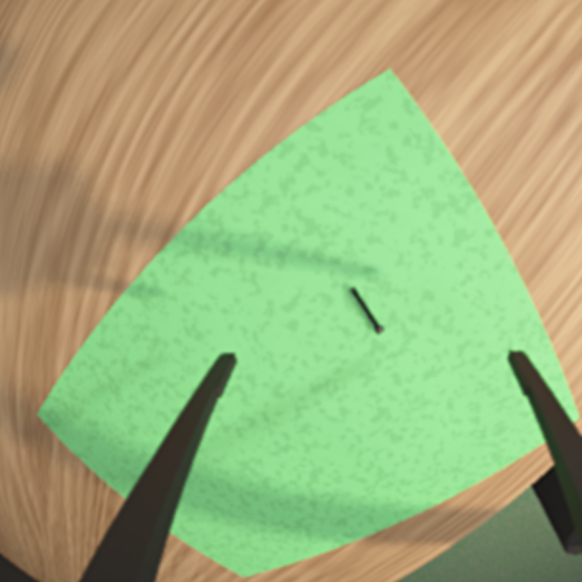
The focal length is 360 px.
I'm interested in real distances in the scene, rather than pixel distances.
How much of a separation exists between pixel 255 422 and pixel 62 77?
8.73 inches

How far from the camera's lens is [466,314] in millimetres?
154

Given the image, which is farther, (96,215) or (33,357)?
(33,357)

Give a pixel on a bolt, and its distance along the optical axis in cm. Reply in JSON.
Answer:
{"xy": [368, 313], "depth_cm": 15.7}

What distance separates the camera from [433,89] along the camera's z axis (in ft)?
0.415

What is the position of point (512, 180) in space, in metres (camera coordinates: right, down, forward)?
(0.096, -0.052, 0.132)

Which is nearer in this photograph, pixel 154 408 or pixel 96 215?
pixel 96 215

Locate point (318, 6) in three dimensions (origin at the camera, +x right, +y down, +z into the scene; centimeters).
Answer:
(0.4, -12.5, 12.2)

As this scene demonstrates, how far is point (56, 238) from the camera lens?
17.2cm

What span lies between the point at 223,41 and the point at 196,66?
0.053 ft

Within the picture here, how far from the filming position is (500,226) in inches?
5.49

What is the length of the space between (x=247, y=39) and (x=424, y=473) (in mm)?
253

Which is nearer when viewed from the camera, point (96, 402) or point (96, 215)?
point (96, 215)

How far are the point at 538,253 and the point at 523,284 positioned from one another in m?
0.017

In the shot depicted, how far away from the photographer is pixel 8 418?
0.762ft

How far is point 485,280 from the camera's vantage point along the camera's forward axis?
0.147 meters

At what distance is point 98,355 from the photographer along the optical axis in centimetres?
19.0

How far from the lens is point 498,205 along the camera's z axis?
13.7 cm
